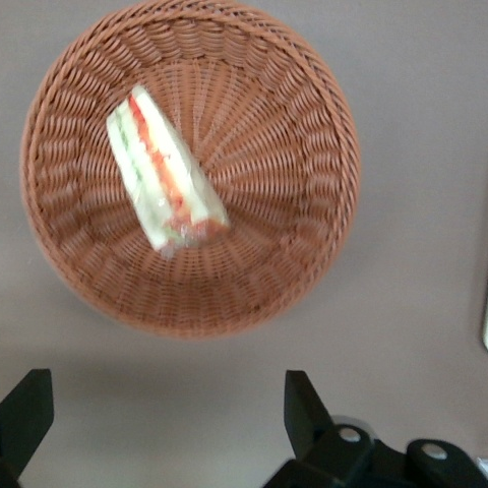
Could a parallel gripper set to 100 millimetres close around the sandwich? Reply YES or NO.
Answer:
YES
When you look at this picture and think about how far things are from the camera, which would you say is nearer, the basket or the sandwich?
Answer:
the sandwich
